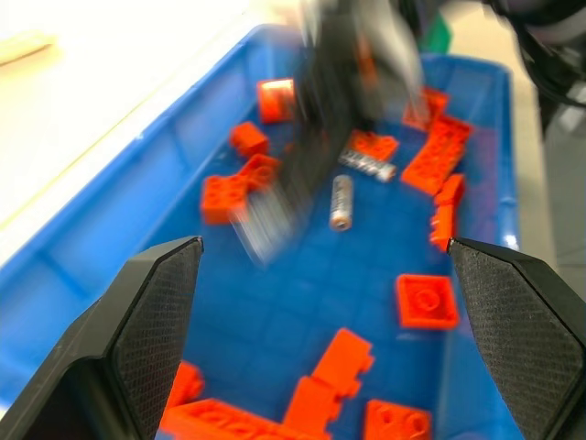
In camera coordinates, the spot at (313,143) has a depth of 20 cm.
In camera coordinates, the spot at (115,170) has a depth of 21 cm.
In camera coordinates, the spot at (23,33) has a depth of 39 cm.
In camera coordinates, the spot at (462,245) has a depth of 10 cm.
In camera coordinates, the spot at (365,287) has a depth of 22 cm.
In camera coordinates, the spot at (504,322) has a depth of 8 cm.
